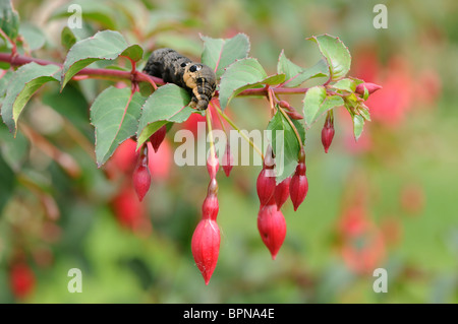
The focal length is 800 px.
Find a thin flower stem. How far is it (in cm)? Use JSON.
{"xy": [237, 129], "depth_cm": 31.0}
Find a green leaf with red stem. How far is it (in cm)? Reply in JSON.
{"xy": [97, 52], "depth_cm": 30.8}
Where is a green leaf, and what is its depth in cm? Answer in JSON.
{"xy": [114, 120], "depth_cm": 31.2}
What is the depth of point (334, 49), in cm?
32.3
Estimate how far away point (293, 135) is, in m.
0.313
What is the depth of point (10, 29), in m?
0.368
